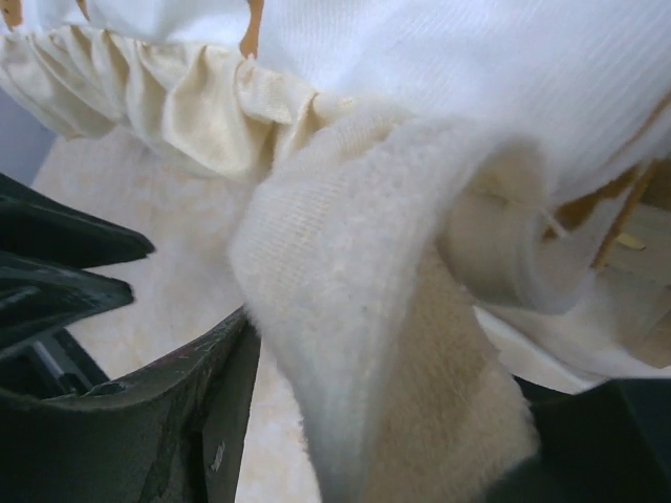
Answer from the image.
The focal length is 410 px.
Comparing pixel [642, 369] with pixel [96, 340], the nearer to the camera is pixel [642, 369].
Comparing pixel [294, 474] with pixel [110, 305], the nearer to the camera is pixel [110, 305].
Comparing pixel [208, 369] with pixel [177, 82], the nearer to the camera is pixel [208, 369].
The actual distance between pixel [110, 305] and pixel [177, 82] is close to 4.0 inches.
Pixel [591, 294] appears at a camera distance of 7.6 inches.
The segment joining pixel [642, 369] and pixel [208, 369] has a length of 7.3 inches.
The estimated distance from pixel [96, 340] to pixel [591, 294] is 15.7 inches.
